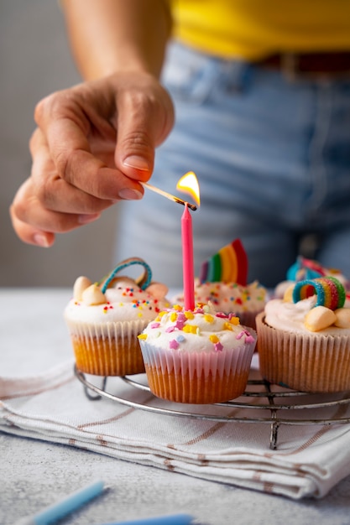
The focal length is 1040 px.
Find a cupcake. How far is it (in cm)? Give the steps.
Pixel: (197, 355)
Edge pixels: (141, 350), (251, 360)
Size in the image = sqrt((251 - 141)^2 + (360 - 350)^2) = 110 px
Real size ≈ 6.4 cm
Depth = focal length * real size / size in the image = 1040 * 6.4 / 110 = 60.5 cm
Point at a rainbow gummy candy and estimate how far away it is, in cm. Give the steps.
Pixel: (322, 292)
Edge pixels: (294, 288), (345, 295)
Size in the image = sqrt((345 - 294)^2 + (295 - 288)^2) = 51 px
Real size ≈ 3.1 cm
Depth = focal length * real size / size in the image = 1040 * 3.1 / 51 = 63.2 cm
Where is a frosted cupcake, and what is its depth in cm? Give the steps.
Pixel: (112, 319)
Edge pixels: (87, 372), (141, 259)
Size in the image = sqrt((141 - 87)^2 + (372 - 259)^2) = 125 px
Real size ≈ 7.9 cm
Depth = focal length * real size / size in the image = 1040 * 7.9 / 125 = 65.7 cm
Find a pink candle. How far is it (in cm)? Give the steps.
Pixel: (187, 259)
Edge pixels: (185, 203), (190, 309)
Size in the image = sqrt((190 - 185)^2 + (309 - 203)^2) = 106 px
Real size ≈ 6.2 cm
Depth = focal length * real size / size in the image = 1040 * 6.2 / 106 = 60.8 cm
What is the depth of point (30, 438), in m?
0.61
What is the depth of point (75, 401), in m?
0.65
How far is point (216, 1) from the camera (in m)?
0.90
